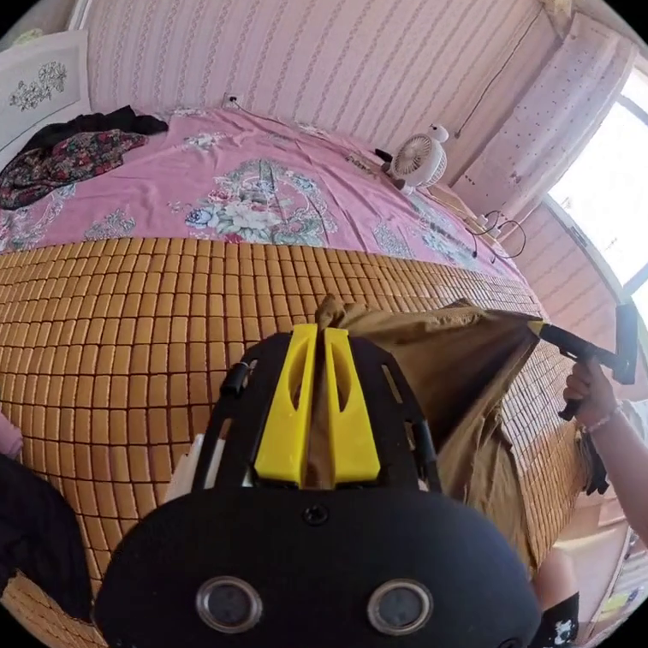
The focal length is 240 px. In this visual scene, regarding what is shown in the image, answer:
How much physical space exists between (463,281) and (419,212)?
1.075ft

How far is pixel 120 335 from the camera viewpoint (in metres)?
0.251

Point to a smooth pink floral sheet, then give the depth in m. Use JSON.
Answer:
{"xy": [253, 188], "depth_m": 0.532}

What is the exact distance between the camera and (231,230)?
1.402 ft

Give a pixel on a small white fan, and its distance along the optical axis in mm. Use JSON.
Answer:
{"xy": [418, 160], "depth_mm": 779}

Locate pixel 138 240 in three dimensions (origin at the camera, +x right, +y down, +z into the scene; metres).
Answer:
(-0.327, -0.147, 0.335)

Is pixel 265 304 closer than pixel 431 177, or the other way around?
pixel 265 304

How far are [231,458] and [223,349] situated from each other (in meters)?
0.261

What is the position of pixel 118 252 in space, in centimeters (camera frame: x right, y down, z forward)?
(-34.8, -12.1, 30.8)

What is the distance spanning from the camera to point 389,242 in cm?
60.3

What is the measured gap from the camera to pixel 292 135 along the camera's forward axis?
2.765 feet

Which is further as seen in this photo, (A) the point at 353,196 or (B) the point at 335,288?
(A) the point at 353,196

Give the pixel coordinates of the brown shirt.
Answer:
(459, 385)

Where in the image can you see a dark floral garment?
(61, 163)

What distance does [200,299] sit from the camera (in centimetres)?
32.5

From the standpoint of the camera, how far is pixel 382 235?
0.607 metres

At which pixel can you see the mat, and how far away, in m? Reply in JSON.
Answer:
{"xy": [125, 334], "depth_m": 0.254}

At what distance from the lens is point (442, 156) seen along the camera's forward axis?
73.3cm

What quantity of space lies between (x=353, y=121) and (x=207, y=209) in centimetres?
126.7

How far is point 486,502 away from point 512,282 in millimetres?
939

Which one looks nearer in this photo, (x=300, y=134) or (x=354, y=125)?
(x=300, y=134)

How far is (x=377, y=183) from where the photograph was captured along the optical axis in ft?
2.661
